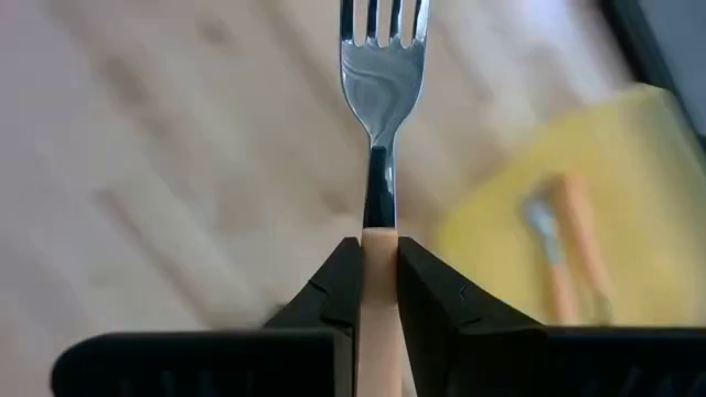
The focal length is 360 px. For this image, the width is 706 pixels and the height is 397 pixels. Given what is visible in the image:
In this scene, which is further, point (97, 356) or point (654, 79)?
point (654, 79)

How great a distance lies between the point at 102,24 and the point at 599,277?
42.2cm

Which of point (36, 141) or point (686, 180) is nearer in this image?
point (36, 141)

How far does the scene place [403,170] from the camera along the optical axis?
0.918 feet

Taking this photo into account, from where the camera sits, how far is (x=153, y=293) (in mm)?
247

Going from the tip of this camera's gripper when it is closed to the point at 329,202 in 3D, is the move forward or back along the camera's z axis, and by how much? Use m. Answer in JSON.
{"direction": "forward", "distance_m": 0.160}

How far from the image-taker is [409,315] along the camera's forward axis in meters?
0.087

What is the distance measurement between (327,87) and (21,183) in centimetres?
20.8

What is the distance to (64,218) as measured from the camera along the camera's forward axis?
232 mm

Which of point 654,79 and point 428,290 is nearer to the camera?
point 428,290

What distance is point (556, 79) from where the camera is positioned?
0.994 feet

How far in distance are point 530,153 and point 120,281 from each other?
32.5cm

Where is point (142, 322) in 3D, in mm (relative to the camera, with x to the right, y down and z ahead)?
(-145, 87, 247)

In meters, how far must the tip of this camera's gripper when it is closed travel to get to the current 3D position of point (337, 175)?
0.165

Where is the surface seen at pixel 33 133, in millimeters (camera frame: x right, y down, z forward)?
(-202, -40, 226)

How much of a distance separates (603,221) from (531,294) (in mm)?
95

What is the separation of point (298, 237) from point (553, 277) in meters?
0.218

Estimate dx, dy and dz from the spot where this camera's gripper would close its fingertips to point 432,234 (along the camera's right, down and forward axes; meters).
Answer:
(0.054, 0.011, 0.179)

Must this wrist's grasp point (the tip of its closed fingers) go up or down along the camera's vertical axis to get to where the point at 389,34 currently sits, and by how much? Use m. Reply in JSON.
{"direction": "up", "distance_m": 0.064}

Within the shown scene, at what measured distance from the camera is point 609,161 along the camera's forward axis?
0.313 meters

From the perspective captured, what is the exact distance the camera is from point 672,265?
1.093 feet

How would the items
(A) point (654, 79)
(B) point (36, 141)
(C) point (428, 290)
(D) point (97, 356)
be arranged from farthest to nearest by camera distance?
(A) point (654, 79), (B) point (36, 141), (C) point (428, 290), (D) point (97, 356)

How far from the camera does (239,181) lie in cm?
25.5

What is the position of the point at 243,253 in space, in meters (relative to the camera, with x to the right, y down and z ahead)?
(-0.078, 0.040, 0.258)

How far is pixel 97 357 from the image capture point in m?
0.035

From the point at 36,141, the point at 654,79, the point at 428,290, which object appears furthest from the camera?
the point at 654,79

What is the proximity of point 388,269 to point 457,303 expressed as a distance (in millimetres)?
37
